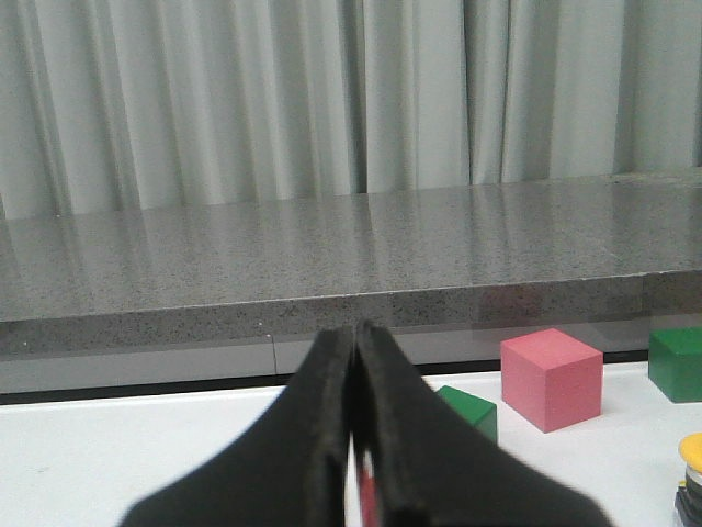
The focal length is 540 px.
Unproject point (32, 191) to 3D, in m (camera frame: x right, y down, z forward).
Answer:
(-0.697, -0.104, 1.184)

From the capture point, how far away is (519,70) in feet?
3.55

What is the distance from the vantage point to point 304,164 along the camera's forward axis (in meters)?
1.18

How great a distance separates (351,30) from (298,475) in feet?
3.74

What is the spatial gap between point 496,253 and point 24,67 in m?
1.06

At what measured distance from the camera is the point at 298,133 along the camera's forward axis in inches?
45.78

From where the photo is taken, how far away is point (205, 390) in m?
0.58

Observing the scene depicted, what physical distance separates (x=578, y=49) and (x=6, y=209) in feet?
4.07

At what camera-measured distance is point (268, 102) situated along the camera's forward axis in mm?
1132

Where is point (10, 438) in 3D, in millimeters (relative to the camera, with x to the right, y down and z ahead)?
(-335, 195, 531)

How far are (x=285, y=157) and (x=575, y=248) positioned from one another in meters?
0.69

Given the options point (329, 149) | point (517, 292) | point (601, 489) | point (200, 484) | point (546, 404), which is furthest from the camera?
point (329, 149)

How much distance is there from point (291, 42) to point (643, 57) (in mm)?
719

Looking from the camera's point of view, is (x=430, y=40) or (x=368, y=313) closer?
(x=368, y=313)

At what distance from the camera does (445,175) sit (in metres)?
1.15

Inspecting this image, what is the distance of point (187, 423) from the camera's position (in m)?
0.53

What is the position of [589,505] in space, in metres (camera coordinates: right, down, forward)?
(0.026, 0.029, 0.058)

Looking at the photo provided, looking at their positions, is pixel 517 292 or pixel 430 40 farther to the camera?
pixel 430 40

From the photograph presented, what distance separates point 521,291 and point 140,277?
45.1 cm

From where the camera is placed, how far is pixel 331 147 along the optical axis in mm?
1158

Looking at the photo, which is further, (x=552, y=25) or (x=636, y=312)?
(x=552, y=25)

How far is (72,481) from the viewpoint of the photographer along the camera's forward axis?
0.46 m

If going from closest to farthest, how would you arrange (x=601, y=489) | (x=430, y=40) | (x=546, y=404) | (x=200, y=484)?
(x=200, y=484) → (x=601, y=489) → (x=546, y=404) → (x=430, y=40)
